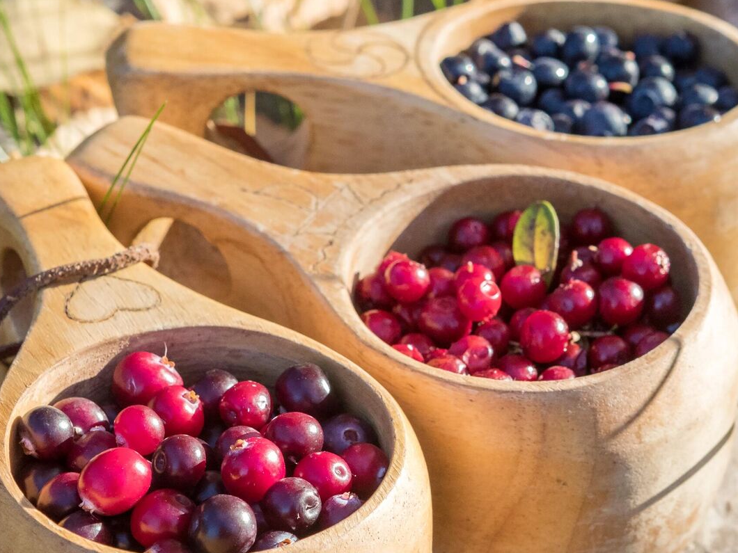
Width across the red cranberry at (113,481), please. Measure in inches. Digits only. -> 0.6
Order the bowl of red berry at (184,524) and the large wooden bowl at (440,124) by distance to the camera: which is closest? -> bowl of red berry
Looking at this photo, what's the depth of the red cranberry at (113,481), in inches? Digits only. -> 11.7
